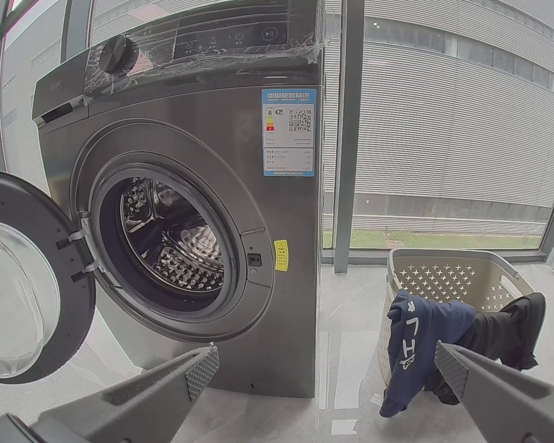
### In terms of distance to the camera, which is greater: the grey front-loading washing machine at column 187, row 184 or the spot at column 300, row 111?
grey front-loading washing machine at column 187, row 184

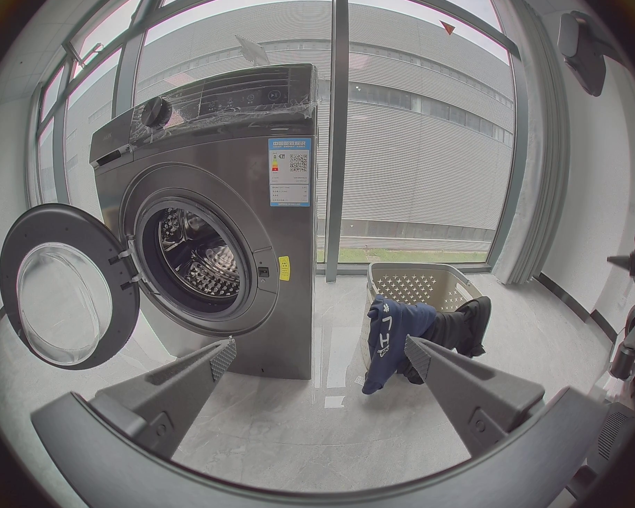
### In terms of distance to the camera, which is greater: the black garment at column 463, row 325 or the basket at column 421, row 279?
basket

